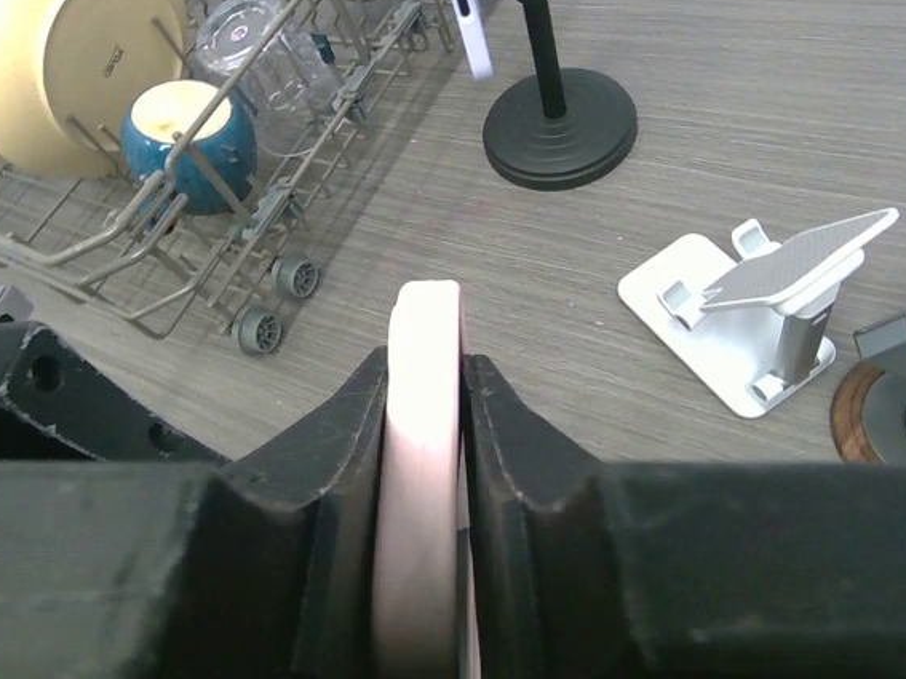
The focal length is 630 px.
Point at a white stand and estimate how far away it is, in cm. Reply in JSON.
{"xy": [742, 358], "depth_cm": 33.6}
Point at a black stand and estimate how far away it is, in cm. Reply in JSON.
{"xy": [560, 128], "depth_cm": 44.2}
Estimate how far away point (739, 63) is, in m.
0.459
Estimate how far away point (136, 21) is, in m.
0.455
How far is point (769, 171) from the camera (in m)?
0.404
